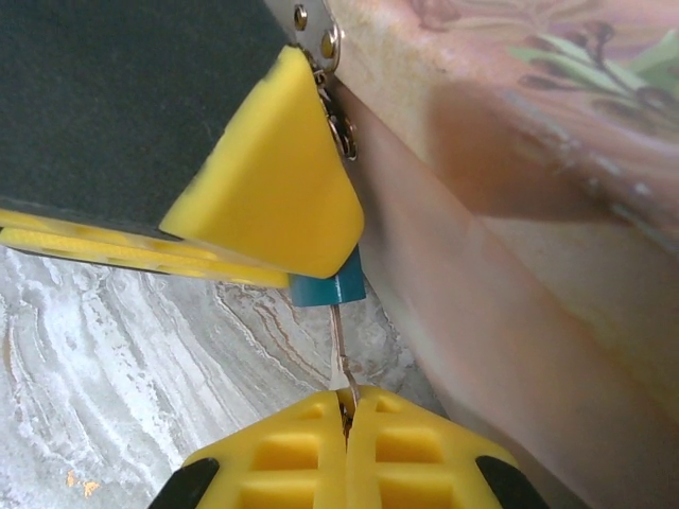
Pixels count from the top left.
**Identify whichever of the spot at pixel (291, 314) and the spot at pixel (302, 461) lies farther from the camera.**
That's the spot at pixel (291, 314).

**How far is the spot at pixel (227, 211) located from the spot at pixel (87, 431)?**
Approximately 12.7 centimetres.

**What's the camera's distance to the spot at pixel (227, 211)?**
5.9 centimetres from the camera.

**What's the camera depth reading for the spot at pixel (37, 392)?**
I'd estimate 14.8 centimetres.

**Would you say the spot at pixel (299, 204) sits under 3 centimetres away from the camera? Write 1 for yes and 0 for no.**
0

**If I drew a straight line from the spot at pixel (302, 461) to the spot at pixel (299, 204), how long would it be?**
Somewhere around 4.5 centimetres.

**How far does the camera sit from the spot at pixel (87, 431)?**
14.1 centimetres or so.

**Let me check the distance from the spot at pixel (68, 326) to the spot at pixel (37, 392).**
I'd say 2.5 centimetres.

